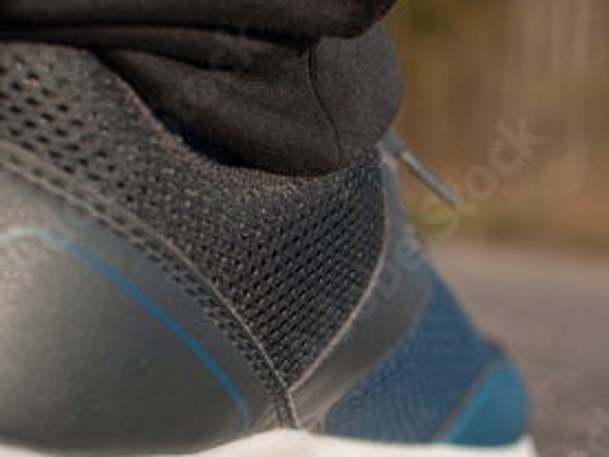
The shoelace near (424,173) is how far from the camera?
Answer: 476 mm
